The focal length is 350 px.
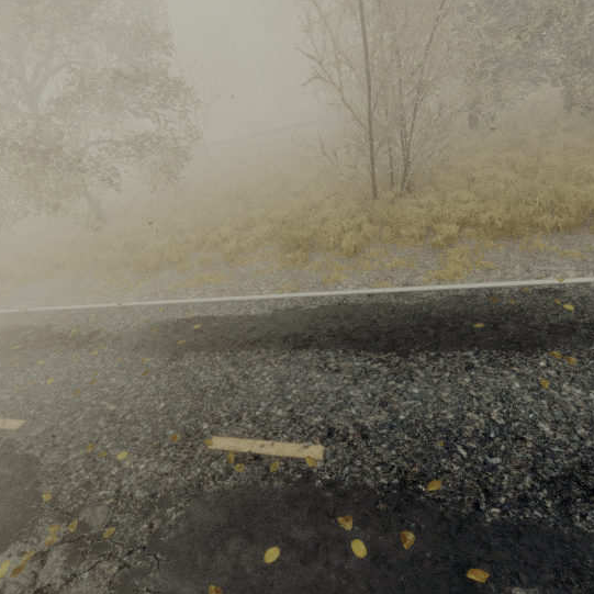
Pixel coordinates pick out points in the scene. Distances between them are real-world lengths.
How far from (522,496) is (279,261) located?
7.18 m

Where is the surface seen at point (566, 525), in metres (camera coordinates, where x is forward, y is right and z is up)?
(3.10, 2.30, -1.95)

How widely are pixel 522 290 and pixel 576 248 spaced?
2.18 meters

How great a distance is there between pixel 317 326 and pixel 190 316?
2993 millimetres

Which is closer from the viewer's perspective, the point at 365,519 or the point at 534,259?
the point at 365,519

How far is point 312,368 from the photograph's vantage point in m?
5.40

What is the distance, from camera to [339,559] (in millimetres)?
3287

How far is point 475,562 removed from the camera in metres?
3.04

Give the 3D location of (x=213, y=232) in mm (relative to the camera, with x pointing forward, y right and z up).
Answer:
(11848, -2839, 2228)

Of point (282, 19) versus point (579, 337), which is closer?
point (579, 337)

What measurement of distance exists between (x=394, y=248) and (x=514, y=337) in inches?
161

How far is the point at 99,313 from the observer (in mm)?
8820

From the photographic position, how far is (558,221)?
759cm

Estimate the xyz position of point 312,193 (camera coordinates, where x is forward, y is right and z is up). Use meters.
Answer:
(12.80, 0.56, 3.85)

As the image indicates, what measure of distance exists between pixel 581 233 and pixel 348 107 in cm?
613

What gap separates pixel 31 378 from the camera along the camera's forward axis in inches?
271

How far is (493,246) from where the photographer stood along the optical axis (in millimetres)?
7719

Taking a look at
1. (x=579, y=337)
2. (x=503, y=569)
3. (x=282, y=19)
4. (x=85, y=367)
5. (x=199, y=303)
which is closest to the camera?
(x=503, y=569)

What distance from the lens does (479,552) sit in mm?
3091

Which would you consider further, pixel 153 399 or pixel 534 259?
pixel 534 259

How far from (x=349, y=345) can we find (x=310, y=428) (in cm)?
162

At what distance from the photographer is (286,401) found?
16.3 ft

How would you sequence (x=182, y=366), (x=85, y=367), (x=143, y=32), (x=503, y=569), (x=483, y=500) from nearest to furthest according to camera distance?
1. (x=503, y=569)
2. (x=483, y=500)
3. (x=182, y=366)
4. (x=85, y=367)
5. (x=143, y=32)
